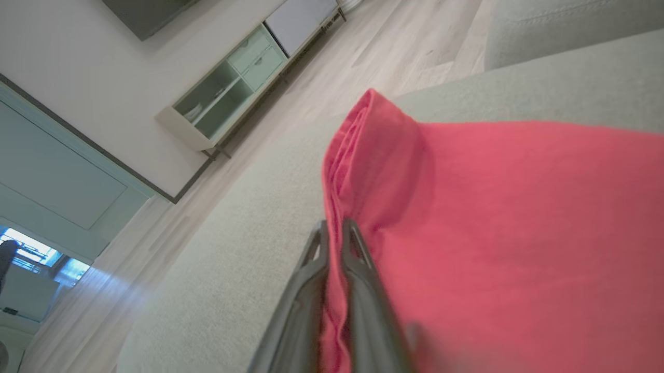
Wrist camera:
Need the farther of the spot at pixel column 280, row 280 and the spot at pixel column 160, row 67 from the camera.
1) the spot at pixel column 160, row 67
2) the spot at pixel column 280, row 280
1) the spot at pixel column 160, row 67
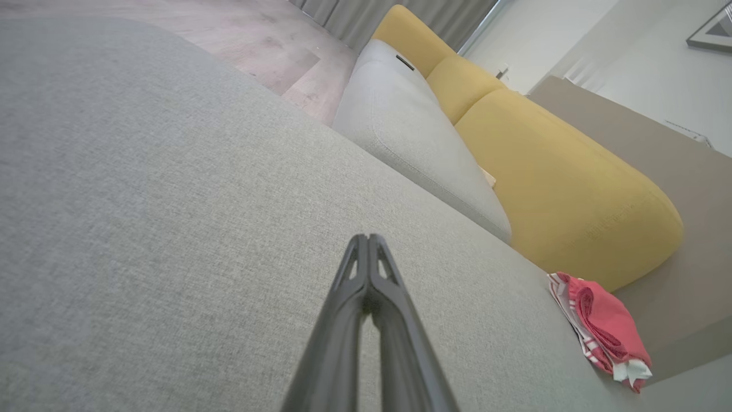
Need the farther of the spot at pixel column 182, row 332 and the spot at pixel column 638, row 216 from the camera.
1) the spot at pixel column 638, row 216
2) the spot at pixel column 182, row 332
1) the spot at pixel column 638, row 216
